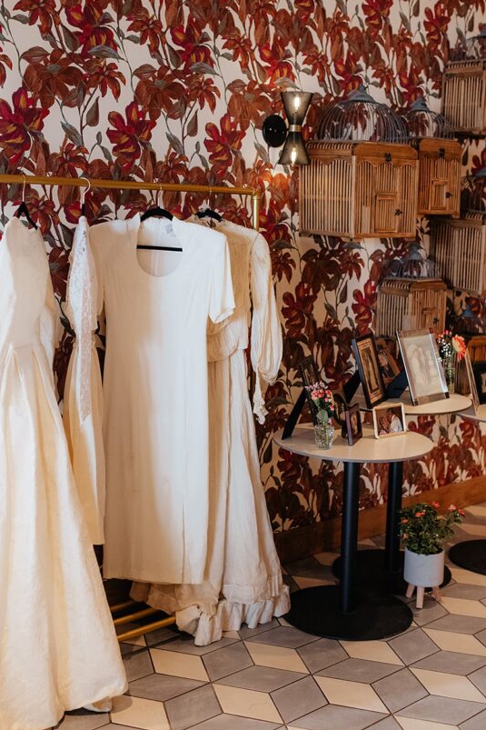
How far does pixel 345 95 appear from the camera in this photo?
399 cm

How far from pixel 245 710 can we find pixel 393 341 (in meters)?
1.90

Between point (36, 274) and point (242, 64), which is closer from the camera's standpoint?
point (36, 274)

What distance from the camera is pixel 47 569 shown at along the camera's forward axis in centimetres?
281

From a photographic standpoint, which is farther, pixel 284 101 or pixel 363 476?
pixel 363 476

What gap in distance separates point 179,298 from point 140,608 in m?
1.25

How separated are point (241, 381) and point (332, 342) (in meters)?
0.83

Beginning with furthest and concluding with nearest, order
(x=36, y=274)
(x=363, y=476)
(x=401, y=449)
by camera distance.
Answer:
(x=363, y=476) → (x=401, y=449) → (x=36, y=274)

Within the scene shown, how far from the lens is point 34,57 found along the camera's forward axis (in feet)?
9.99

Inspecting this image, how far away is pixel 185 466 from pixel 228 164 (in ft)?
4.14

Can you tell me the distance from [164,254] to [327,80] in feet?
4.17

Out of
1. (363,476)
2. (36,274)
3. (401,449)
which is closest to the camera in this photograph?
(36,274)

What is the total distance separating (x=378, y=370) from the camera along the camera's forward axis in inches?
151

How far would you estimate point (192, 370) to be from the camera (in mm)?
3229

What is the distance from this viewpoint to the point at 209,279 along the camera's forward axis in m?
3.17

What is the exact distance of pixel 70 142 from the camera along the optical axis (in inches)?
125

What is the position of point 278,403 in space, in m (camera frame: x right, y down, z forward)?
(0.16, 0.17, 3.94)

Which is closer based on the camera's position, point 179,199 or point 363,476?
point 179,199

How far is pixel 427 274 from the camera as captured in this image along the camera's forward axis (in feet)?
14.0

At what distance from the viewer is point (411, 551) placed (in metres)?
3.69

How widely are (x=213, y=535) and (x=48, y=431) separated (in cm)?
88

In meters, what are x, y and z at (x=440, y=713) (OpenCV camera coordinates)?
(0.63, 1.11, 2.91)

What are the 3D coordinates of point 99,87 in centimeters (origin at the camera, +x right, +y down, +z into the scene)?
(-53, -101, 322)
